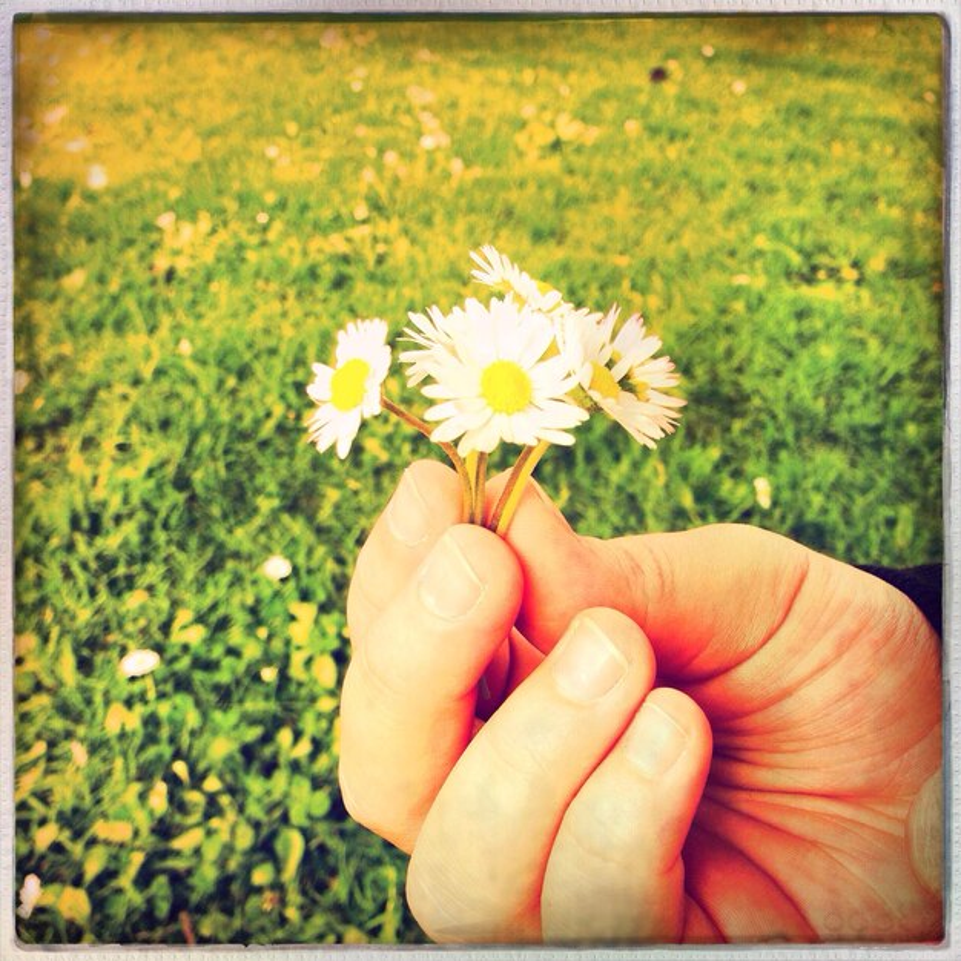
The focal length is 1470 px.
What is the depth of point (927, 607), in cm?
18.7
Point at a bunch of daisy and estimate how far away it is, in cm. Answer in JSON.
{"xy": [501, 378], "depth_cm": 17.5}
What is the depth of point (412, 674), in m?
0.177
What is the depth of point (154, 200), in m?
0.188
